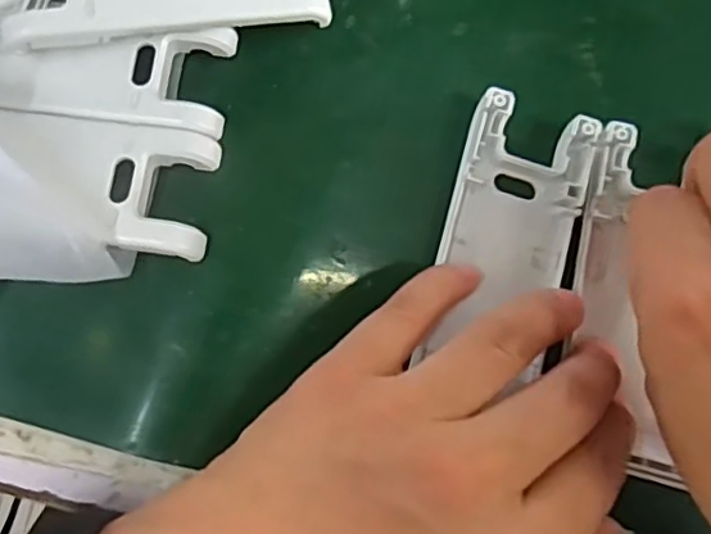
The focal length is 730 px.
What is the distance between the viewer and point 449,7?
0.25m

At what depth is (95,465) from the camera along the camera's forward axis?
8.79 inches

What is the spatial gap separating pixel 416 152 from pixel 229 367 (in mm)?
92

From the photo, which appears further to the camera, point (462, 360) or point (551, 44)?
point (551, 44)

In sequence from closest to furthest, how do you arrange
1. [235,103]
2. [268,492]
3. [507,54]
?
1. [268,492]
2. [235,103]
3. [507,54]

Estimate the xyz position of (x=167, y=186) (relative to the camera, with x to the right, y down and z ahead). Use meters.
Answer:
(-0.060, -0.025, 0.224)

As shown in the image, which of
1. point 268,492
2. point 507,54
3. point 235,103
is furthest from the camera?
point 507,54

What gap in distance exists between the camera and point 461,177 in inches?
9.56

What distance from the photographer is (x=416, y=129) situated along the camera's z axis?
0.794 feet

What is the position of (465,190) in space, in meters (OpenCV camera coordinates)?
(0.034, -0.026, 0.244)

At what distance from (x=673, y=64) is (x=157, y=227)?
186 millimetres

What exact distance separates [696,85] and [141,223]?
0.19 metres

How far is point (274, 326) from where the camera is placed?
0.23 meters

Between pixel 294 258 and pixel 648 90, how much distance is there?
0.14 m

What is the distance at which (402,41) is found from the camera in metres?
0.24

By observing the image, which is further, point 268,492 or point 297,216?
point 297,216

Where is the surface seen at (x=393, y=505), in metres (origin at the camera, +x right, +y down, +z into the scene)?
(0.007, 0.055, 0.186)

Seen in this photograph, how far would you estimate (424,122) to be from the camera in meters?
0.24

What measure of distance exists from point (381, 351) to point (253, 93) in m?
0.09

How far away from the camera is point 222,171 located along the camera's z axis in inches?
8.97

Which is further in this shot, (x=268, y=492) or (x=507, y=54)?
(x=507, y=54)

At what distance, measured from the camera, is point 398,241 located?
0.778 feet

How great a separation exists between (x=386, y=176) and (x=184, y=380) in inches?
3.66
